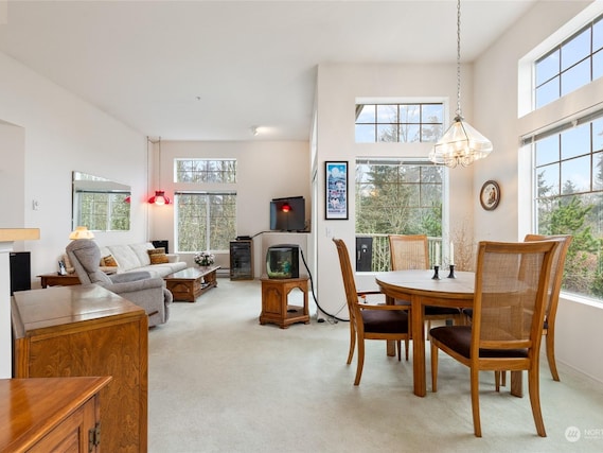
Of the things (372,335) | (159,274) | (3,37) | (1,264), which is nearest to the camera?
(1,264)

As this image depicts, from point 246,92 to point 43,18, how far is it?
93.5 inches

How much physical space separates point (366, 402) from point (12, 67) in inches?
205

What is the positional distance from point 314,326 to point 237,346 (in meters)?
0.97

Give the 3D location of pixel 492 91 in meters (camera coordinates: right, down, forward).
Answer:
(2.16, -1.52, 3.56)

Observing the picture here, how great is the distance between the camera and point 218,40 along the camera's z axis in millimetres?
3442

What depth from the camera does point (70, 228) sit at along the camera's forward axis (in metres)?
4.81

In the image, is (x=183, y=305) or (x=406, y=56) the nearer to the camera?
(x=406, y=56)

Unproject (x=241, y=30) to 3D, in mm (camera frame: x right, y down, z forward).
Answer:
(-619, -2013, 3258)

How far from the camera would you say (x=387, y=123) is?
412 centimetres

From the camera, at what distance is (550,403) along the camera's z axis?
2.02 metres

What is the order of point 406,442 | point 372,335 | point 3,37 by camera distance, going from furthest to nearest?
1. point 3,37
2. point 372,335
3. point 406,442

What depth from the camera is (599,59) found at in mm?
2377

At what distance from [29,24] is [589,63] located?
16.6 ft

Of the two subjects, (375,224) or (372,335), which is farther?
(375,224)

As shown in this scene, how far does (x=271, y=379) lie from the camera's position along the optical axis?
7.79 feet

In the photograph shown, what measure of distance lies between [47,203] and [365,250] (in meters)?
4.37

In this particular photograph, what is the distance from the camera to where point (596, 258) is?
241 centimetres

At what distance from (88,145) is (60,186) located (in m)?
0.94

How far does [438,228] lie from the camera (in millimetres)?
4067

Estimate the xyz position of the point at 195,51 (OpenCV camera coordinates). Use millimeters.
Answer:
(-1215, -2006, 3646)

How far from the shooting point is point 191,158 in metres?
7.43
